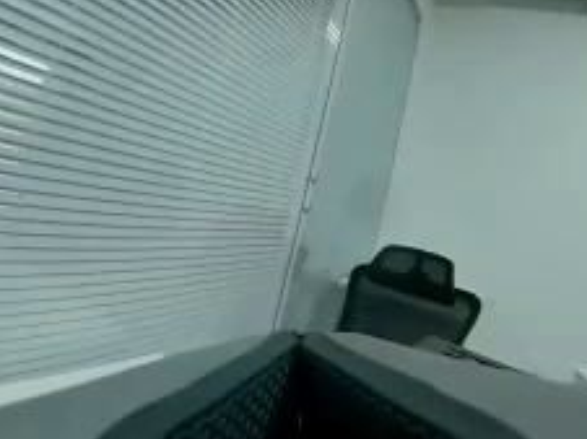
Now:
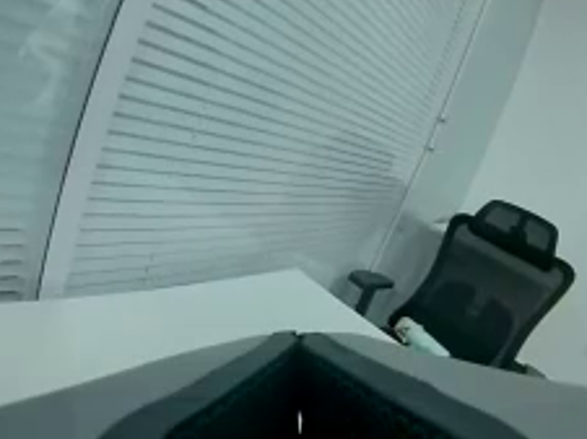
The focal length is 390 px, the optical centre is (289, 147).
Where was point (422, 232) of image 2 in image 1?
[322, 288]
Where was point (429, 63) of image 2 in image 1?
[284, 127]
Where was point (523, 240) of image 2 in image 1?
[423, 278]
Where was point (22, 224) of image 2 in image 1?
out of view
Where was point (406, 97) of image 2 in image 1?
[262, 163]
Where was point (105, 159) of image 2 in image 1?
out of view
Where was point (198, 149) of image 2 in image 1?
[19, 244]
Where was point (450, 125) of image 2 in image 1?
[329, 181]
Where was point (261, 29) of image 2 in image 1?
[65, 127]
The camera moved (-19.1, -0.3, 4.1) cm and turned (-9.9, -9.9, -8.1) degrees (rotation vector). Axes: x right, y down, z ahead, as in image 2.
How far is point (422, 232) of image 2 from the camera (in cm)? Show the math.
Same point in image 1: (322, 288)
Lens distortion: small
Without the rotation = (322, 288) rotated by (9.9, 9.9, 8.1) degrees = (373, 226)
Disparity in x = 373 - 422 = -49 px
Pixels from centre = 373 - 289 = 84 px
Depth = (focal length × move right - pixels from centre × move ahead) / disparity = (390 × (-19.1) - 84 × 4.1) / (-49) = (-7449 - 344.4) / (-49) = -7793.4 / (-49) = 159.0 cm
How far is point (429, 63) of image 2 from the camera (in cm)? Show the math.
Same point in image 1: (284, 127)
Lens distortion: too large to triangulate
Depth by eye ≈ 103.0 cm
